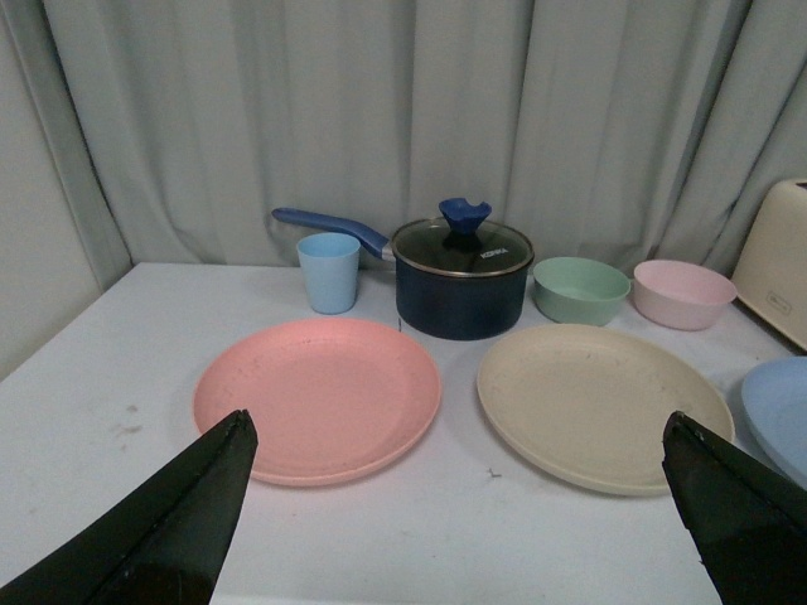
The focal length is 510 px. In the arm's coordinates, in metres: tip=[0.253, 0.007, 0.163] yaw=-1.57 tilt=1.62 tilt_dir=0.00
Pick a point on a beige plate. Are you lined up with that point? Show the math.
Beige plate: at (603, 402)
Spot straight below the gripper: below the picture
Offset right in the picture ≈ 0.195 m
Offset up in the picture ≈ 0.307 m
Picture right, in the arm's axes = (cos(yaw), sin(yaw)) = (cos(-1.57), sin(-1.57)) = (0.001, -1.000)
Picture up, in the arm's axes = (-sin(yaw), cos(yaw)) = (1.000, 0.001)
Move = offset right × picture right + offset up × picture up = 0.195 × (0.001, -1.000) + 0.307 × (1.000, 0.001) = (0.307, -0.195) m
New position = tip + move = (0.253, 0.007) + (0.307, -0.195) = (0.560, -0.188) m
Distance to move = √(0.307² + (-0.195)²) = 0.364 m
Lined up (within 0.02 m)? 0.364 ≥ 0.02, so no
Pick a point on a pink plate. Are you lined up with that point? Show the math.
Pink plate: at (317, 397)
Spot straight below the gripper: below the picture
Offset right in the picture ≈ -0.082 m
Offset up in the picture ≈ 0.318 m
Picture right, in the arm's axes = (cos(yaw), sin(yaw)) = (cos(-1.57), sin(-1.57)) = (0.001, -1.000)
Picture up, in the arm's axes = (-sin(yaw), cos(yaw)) = (1.000, 0.001)
Move = offset right × picture right + offset up × picture up = -0.082 × (0.001, -1.000) + 0.318 × (1.000, 0.001) = (0.318, 0.082) m
New position = tip + move = (0.253, 0.007) + (0.318, 0.082) = (0.571, 0.089) m
Distance to move = √(0.318² + 0.082²) = 0.328 m
Lined up (within 0.02 m)? 0.328 ≥ 0.02, so no
